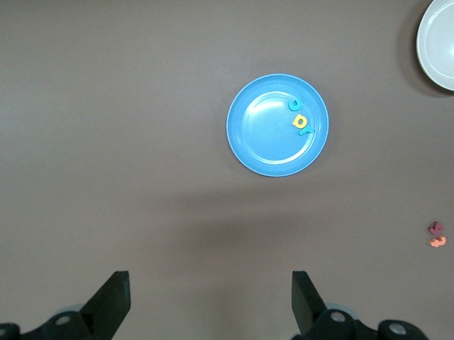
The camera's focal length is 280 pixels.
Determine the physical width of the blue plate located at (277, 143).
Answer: 19.7 cm
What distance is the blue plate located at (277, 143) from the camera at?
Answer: 55.5 cm
